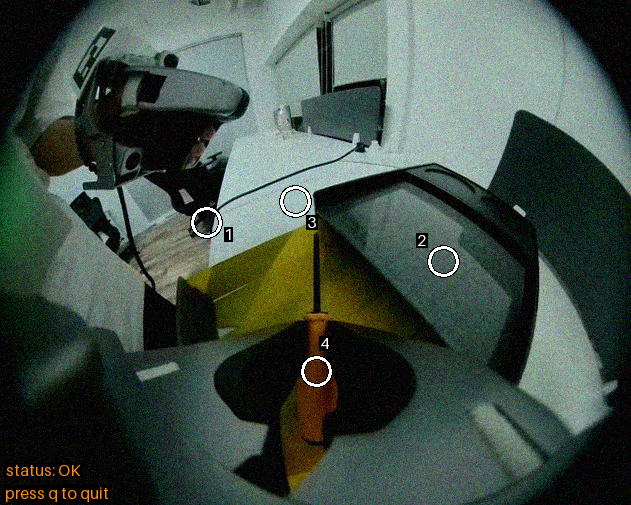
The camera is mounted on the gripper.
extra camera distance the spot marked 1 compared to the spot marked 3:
1.25 meters.
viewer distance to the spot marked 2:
0.10 meters.
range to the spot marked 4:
0.09 meters.
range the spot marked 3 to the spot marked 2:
0.25 meters.
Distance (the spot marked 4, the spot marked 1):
1.99 meters.
